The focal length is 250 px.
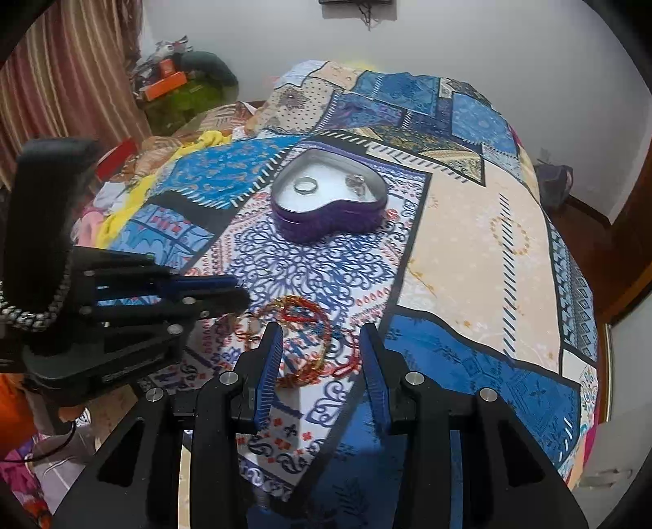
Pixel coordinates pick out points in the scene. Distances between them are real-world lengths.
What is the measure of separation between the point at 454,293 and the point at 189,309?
0.18 meters

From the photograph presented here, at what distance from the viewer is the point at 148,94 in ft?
3.35

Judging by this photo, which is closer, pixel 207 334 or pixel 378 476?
pixel 378 476

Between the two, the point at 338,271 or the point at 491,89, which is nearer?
the point at 338,271

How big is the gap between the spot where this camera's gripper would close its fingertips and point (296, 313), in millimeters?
40

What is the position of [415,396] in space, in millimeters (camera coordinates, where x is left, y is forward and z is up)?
(-31, 69, -41)

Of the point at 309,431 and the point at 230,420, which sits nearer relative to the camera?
the point at 230,420

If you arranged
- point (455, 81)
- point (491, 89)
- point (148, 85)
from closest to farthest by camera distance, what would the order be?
1. point (455, 81)
2. point (491, 89)
3. point (148, 85)

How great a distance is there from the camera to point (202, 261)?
0.21 m

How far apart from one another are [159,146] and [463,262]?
114.7 centimetres

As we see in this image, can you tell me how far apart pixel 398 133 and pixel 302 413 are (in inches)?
13.92

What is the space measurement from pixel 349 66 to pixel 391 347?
908 mm

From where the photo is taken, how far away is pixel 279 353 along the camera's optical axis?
112mm

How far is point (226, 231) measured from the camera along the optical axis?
0.767ft

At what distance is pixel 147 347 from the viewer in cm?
8.7

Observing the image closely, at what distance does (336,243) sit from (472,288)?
0.397 feet

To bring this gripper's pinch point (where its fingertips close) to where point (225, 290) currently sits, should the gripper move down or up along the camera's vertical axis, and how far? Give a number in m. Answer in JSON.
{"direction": "up", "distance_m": 0.022}

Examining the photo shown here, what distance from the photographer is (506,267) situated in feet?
0.62

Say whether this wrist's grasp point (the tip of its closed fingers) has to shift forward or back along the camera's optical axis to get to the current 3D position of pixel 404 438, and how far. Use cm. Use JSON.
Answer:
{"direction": "back", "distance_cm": 3.5}

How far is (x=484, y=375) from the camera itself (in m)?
0.13

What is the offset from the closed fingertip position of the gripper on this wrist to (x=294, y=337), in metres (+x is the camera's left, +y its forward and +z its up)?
(0.016, 0.025, -0.006)

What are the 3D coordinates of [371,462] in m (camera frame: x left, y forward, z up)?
(-0.025, 0.088, -0.089)

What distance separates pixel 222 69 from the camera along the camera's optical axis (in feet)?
3.98

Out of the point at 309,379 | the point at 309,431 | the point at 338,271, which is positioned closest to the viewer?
the point at 309,431

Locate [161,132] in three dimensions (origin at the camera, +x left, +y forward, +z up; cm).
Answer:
(113.8, 138.5, 100.1)

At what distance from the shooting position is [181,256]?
0.21 meters

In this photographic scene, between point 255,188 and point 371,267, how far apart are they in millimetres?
168
